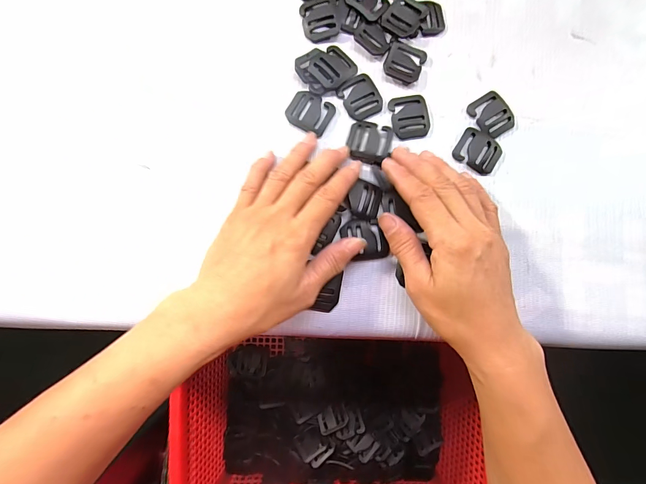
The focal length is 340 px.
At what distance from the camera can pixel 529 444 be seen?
205mm

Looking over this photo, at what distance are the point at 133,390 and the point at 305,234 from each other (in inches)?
5.26

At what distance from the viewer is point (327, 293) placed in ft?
0.825

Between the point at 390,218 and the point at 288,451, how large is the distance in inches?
11.95

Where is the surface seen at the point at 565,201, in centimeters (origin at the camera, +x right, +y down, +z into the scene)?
(19.2, -3.2, 27.0)

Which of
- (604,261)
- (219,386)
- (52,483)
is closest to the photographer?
(52,483)

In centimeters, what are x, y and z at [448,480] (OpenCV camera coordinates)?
(14.7, 27.8, 39.8)

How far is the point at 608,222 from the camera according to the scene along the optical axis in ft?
0.895

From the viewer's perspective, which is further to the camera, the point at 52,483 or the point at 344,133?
the point at 344,133

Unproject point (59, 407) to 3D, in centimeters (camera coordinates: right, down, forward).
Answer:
(-14.9, 9.3, 19.3)

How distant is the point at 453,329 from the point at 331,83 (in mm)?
207

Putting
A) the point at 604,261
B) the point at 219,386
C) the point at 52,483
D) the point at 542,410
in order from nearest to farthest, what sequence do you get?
the point at 52,483, the point at 542,410, the point at 604,261, the point at 219,386

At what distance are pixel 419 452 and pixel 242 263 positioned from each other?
327 mm

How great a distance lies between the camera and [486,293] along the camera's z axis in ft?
0.684

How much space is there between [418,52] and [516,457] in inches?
11.91

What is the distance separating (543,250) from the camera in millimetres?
267

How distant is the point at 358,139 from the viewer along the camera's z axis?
272 millimetres

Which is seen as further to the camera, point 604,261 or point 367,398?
point 367,398

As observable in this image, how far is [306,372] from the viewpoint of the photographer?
0.397 m

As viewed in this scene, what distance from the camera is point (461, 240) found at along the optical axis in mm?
211

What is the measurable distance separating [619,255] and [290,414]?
348 mm

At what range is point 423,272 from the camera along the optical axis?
225mm

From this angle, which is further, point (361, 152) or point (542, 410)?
point (361, 152)
